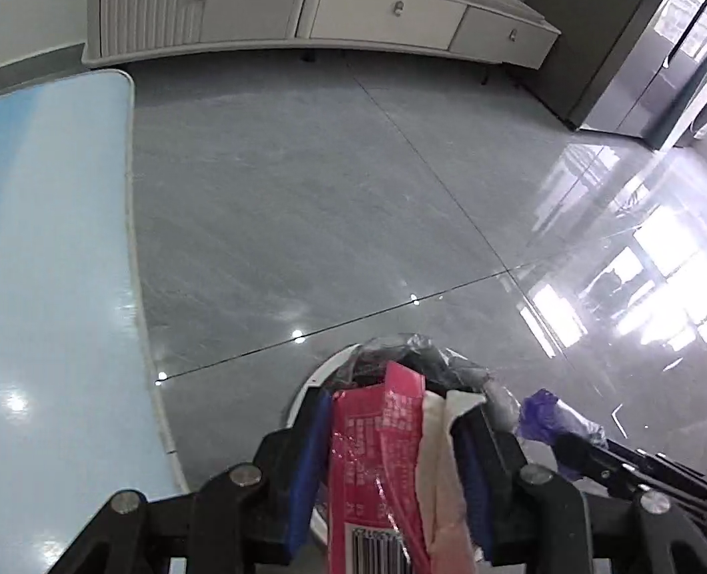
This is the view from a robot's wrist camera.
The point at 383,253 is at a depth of 85 centimetres.
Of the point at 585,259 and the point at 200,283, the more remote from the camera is the point at 585,259.
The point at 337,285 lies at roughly 78 centimetres from the camera.
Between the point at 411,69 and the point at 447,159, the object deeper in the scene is the point at 411,69.
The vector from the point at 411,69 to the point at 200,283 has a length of 127 centimetres.
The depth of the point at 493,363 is 77 centimetres.
